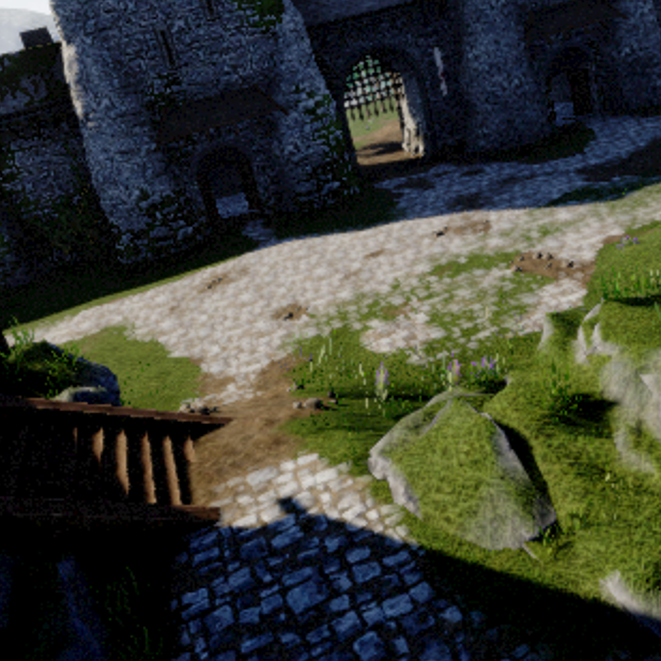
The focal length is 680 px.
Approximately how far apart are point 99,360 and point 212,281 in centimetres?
560

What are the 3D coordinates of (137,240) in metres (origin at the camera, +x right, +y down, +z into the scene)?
(-8.81, -4.27, 31.56)

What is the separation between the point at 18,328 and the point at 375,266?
14.2m

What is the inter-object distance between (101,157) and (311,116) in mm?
9779

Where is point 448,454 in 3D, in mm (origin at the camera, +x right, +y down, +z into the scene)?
(1640, 1657, 9716)

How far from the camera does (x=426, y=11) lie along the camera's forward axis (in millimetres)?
35402

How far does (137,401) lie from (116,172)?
1509 cm

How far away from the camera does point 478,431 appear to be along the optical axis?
973 centimetres

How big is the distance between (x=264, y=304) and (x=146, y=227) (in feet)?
36.7

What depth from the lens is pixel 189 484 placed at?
1151 cm

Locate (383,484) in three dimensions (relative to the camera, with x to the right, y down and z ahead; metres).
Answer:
(0.79, 2.15, 10.22)

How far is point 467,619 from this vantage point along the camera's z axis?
790 centimetres

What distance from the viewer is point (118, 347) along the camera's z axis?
2261 cm

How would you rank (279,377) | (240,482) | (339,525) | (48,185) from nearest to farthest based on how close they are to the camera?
(339,525) < (240,482) < (279,377) < (48,185)

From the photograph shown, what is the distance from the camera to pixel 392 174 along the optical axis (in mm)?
37524

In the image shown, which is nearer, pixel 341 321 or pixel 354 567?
pixel 354 567

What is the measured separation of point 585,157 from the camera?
3024 cm

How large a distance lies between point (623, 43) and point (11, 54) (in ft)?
103

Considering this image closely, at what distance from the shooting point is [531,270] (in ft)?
65.8

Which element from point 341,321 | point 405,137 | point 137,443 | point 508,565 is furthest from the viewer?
point 405,137

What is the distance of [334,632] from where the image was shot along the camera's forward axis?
821cm

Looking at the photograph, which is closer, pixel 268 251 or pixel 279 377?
pixel 279 377
